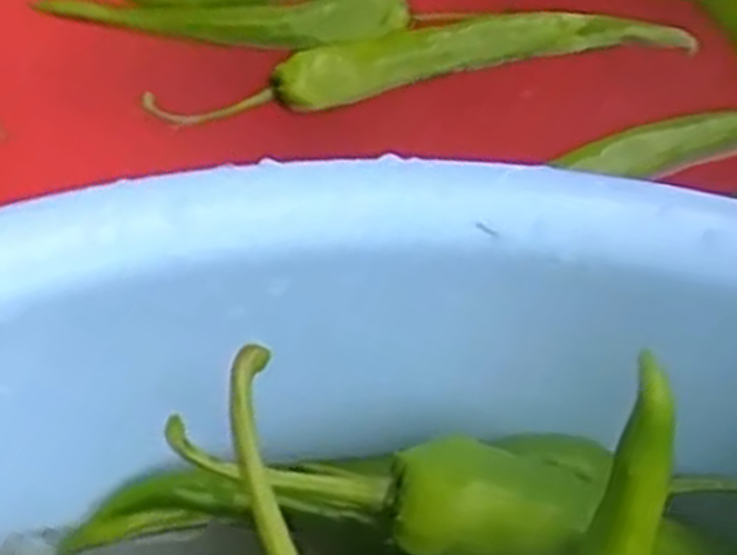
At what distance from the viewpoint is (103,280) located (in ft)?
0.870

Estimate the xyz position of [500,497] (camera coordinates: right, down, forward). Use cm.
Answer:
(3.3, 5.5, 27.2)

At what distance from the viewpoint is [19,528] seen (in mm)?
302

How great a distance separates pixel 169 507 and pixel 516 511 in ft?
0.326

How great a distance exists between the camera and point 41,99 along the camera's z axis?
597mm

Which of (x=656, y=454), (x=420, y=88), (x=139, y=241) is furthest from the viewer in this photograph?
(x=420, y=88)

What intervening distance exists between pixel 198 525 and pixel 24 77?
360 millimetres

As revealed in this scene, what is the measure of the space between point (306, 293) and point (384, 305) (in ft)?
0.066

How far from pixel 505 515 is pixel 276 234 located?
0.295 feet

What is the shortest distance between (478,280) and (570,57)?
10.93 inches

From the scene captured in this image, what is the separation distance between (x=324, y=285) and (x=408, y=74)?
10.21 inches

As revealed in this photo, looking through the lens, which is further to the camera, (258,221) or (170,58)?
(170,58)

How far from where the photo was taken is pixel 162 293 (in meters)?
0.271

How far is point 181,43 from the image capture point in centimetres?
52.5

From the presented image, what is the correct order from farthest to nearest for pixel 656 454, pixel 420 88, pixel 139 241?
pixel 420 88 > pixel 139 241 > pixel 656 454

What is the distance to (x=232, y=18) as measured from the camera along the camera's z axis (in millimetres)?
520

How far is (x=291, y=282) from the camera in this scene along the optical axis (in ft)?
0.903

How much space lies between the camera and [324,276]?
10.80 inches

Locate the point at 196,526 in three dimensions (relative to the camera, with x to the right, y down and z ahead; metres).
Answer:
(-0.048, 0.070, 0.310)

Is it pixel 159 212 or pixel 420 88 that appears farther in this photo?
pixel 420 88

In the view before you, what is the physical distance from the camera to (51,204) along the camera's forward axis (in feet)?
0.879

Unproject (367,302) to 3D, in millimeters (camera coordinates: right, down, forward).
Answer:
(0, 6, 278)

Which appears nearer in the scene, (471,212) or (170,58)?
(471,212)
